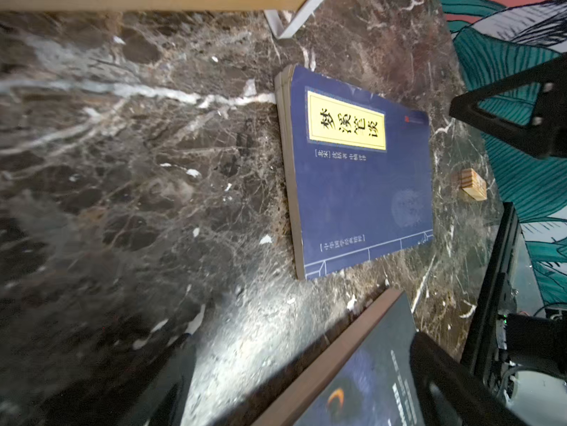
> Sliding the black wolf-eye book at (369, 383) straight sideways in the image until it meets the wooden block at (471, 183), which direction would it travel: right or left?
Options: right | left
right
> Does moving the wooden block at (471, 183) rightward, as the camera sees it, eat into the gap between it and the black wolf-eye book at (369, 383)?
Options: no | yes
no
